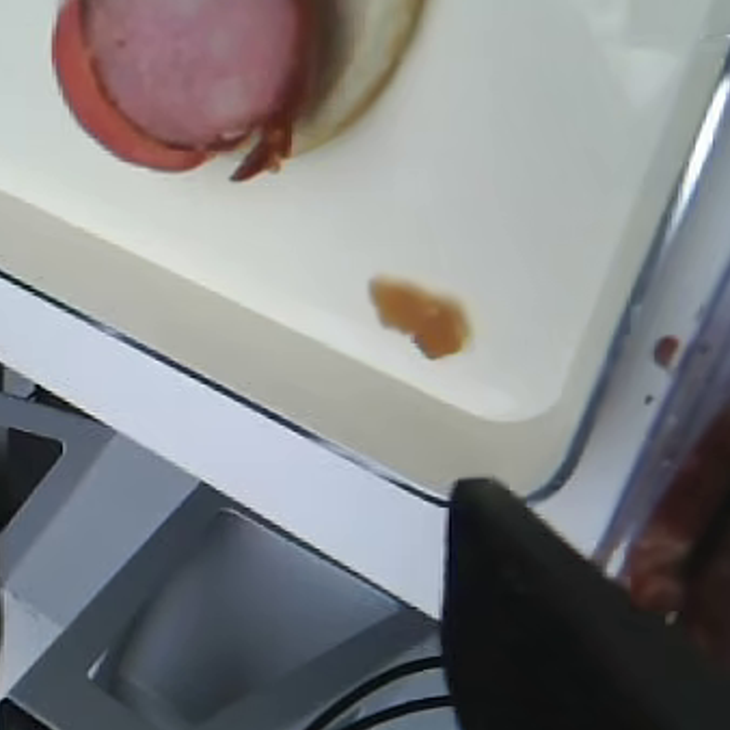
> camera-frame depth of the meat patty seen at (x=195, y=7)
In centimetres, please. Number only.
21.4
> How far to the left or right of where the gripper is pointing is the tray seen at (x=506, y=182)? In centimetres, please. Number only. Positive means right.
+6.2
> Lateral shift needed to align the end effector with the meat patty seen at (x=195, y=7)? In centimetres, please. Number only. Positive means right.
-0.4
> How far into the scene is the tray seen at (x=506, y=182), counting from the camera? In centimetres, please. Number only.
22.8
